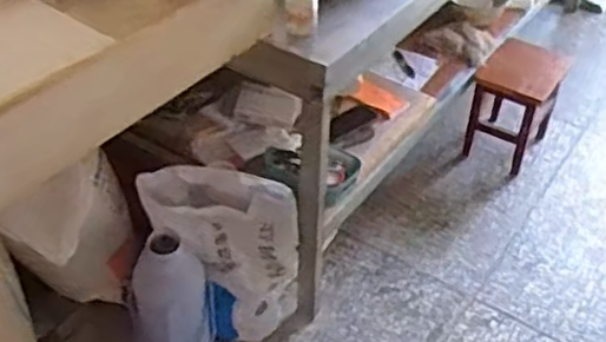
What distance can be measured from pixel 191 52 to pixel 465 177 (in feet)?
4.522

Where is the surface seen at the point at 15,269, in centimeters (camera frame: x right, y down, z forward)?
(-59.1, 20.3, 157.2)

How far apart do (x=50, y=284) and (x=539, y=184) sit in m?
1.520

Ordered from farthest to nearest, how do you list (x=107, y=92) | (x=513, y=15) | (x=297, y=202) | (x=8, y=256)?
(x=513, y=15)
(x=297, y=202)
(x=8, y=256)
(x=107, y=92)

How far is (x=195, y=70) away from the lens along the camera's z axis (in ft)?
4.282

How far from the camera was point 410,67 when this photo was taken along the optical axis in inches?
90.95

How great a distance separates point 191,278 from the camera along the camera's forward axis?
163.8cm

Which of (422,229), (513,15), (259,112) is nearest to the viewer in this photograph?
(259,112)

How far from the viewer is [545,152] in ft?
8.446

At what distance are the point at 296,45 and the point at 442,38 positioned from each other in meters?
0.928

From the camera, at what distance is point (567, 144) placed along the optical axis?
2.655 m

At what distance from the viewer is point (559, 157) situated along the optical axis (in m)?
2.566

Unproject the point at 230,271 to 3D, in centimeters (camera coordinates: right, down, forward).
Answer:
(-16.8, 23.4, 177.0)

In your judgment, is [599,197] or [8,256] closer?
[8,256]

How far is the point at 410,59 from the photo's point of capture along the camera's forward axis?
2.333 meters

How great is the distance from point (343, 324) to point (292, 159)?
0.480 meters

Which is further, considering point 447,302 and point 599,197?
point 599,197

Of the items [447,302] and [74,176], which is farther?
[447,302]

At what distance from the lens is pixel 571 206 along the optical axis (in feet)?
7.802

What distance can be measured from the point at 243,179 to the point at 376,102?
563 mm

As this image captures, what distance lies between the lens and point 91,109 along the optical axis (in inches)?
45.88

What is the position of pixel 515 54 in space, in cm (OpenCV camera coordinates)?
(64.0, -34.9, 227.3)

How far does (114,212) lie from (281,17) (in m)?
0.683
